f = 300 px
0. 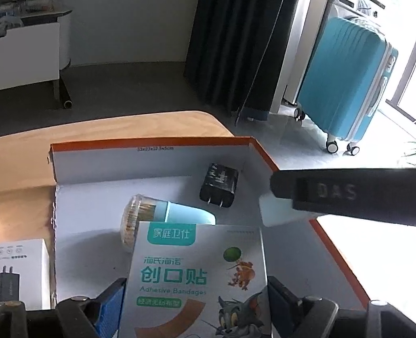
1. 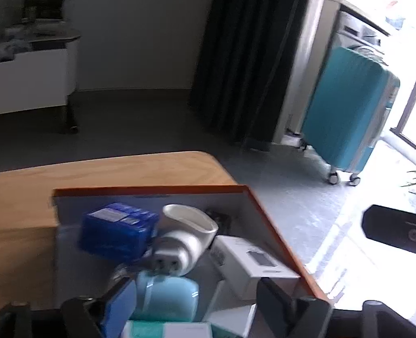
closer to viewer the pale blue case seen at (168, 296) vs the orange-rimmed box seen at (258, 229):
pale blue case
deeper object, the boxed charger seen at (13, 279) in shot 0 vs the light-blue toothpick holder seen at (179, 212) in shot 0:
light-blue toothpick holder
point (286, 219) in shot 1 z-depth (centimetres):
106.1
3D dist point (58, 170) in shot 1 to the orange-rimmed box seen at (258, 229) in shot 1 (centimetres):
27.8
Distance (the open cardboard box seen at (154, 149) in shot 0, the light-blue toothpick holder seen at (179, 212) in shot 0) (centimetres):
10.3
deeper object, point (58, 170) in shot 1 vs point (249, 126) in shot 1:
point (249, 126) in shot 1
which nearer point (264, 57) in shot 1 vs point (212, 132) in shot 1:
point (264, 57) in shot 1
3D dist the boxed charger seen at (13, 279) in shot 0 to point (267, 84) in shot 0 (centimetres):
126.1
